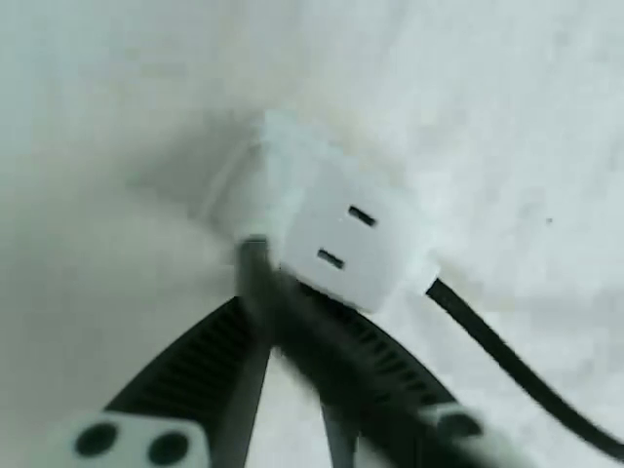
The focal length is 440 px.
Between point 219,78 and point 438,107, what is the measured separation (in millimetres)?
55

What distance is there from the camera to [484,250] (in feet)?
0.386

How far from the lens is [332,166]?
0.359ft

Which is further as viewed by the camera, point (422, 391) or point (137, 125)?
point (137, 125)

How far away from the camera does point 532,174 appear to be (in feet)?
0.375

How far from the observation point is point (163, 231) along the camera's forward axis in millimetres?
115

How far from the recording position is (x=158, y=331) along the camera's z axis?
0.393 ft

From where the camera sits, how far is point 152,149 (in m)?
0.111

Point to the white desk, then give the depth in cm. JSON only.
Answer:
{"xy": [117, 117], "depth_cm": 10.9}

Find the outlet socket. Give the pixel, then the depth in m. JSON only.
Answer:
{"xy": [341, 244], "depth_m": 0.114}

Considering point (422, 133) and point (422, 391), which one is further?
point (422, 133)

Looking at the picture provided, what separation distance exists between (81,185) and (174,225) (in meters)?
0.025

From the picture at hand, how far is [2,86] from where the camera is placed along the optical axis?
0.107 metres

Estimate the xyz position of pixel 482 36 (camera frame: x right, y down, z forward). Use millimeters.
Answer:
(39, -48, 107)

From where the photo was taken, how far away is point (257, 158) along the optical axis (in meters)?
0.108

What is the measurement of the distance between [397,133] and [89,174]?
0.258 feet

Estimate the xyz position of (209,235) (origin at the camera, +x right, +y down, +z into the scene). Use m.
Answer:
(-0.030, 0.000, 0.115)

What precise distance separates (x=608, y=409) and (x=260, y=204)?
116 millimetres
